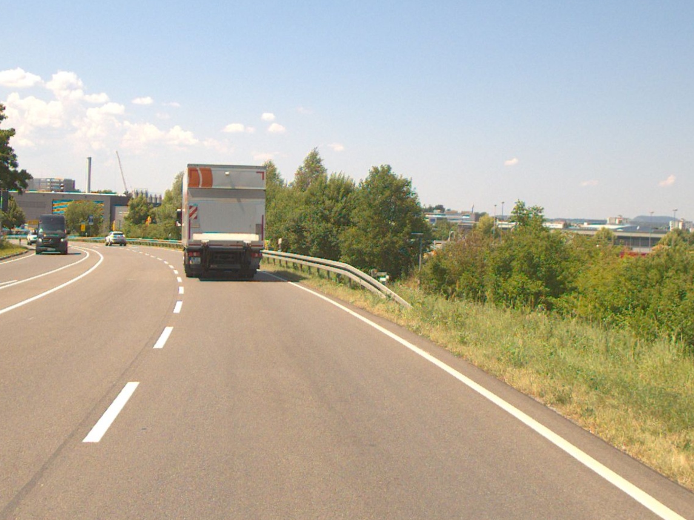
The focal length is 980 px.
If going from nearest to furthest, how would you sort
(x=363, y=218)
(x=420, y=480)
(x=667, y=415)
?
(x=420, y=480) < (x=667, y=415) < (x=363, y=218)

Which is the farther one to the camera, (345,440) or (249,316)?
(249,316)

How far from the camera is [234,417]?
8.41 metres

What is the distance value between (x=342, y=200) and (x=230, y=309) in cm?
5669

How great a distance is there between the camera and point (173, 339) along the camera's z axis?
1452 cm

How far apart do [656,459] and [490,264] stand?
39315 mm

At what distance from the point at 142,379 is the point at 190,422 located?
240 cm

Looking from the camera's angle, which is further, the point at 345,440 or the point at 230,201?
the point at 230,201

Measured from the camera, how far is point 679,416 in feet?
27.7

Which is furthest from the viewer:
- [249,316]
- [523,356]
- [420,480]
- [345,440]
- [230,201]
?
[230,201]

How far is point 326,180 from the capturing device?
259 feet

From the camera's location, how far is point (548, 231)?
47.5 m

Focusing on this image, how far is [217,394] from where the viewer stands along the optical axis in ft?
31.8

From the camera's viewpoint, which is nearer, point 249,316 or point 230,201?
point 249,316

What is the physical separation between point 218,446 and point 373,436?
1.24m

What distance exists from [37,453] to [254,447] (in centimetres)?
156

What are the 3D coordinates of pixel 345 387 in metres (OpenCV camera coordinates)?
(-0.02, 1.26, 10.13)

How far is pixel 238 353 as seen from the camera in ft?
42.2

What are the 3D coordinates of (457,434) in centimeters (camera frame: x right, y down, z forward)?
(88, 134, 795)

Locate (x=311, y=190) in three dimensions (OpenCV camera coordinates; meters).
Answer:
(-2.87, -5.33, 78.30)

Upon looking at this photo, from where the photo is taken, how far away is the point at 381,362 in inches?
483

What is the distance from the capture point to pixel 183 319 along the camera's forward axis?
1820 centimetres

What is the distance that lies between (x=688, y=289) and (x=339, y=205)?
47.3 m
